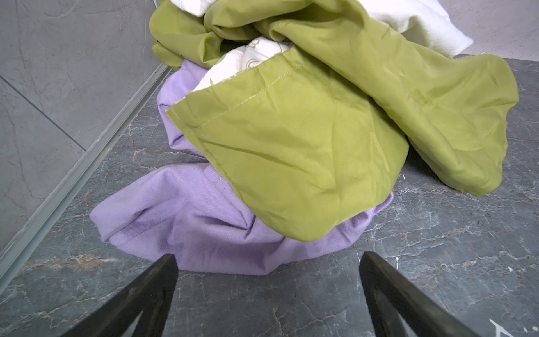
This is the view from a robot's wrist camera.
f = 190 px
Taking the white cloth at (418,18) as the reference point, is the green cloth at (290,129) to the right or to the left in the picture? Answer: Left
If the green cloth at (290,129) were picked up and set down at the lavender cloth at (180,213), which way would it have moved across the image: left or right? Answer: Left
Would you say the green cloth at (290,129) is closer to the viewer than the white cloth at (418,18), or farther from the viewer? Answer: Closer
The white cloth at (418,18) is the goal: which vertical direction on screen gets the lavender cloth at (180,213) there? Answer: Up
